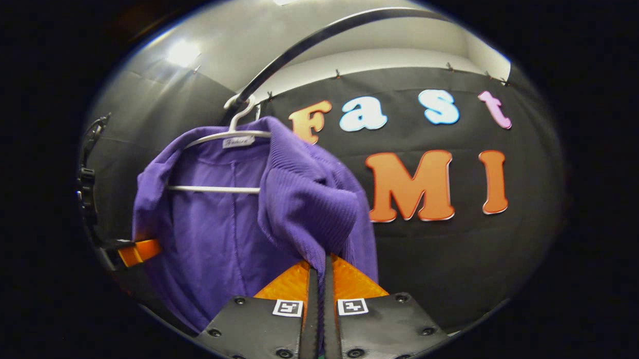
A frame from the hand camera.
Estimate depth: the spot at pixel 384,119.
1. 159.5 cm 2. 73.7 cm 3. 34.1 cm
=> 2
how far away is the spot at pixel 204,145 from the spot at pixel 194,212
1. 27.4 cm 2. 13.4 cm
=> 2
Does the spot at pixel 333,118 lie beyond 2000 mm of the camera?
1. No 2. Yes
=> 1
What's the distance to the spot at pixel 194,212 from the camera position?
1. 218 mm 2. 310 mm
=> 1
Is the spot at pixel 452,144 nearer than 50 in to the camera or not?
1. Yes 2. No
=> 1
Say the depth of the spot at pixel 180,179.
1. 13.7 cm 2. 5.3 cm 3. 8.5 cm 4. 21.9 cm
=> 4
